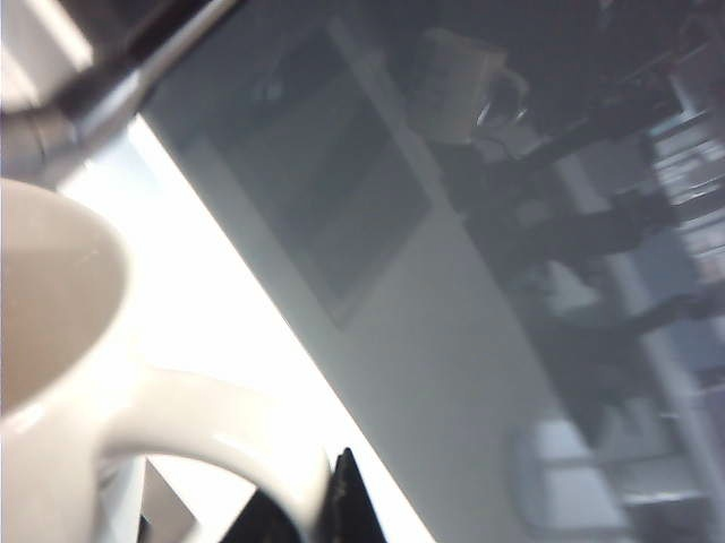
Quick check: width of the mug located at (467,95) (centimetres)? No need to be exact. 6 centimetres.
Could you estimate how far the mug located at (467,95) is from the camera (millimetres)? 279 millimetres.
